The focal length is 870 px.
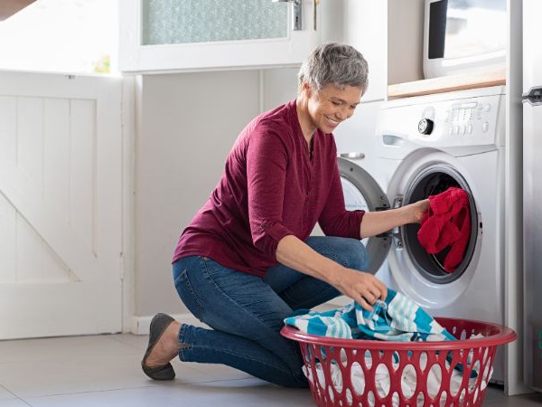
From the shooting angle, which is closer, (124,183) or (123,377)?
(123,377)

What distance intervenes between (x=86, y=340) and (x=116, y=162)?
2.16 ft

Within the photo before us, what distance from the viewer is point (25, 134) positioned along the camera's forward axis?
3124mm

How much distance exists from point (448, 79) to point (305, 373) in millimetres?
906

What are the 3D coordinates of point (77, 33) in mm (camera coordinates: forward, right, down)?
(3454, -765, -669)

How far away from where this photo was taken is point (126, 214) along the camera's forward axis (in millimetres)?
3266

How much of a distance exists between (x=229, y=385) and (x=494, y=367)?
69 cm

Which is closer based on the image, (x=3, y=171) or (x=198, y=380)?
(x=198, y=380)

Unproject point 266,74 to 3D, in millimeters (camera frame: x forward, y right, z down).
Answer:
(3434, -16, -505)

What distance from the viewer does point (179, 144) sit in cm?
328

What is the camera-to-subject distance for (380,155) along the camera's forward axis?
259 cm

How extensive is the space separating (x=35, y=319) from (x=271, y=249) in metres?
1.48

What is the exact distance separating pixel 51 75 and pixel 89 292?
800 mm

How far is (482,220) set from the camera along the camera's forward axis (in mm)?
2218

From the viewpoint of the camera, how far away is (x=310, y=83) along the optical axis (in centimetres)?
210

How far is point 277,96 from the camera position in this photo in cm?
337

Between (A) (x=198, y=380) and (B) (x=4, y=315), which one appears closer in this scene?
(A) (x=198, y=380)

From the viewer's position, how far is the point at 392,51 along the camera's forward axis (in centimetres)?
275

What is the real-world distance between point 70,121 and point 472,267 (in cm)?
162

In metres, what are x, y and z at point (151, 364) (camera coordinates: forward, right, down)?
(2.38, -0.33, 0.44)

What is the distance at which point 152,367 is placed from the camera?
2.38 m
